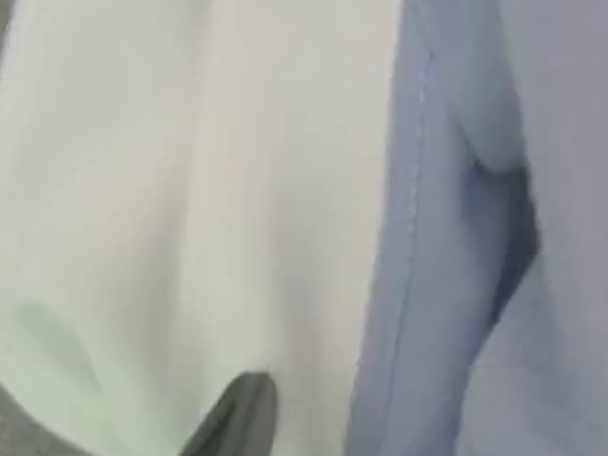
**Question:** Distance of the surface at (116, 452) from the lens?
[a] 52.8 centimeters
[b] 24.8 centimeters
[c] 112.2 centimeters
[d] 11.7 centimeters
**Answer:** d

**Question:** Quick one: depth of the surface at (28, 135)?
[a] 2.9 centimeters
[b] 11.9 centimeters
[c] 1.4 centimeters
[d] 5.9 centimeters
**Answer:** b

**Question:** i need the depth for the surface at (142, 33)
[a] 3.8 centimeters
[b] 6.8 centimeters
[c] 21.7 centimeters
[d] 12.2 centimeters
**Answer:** d

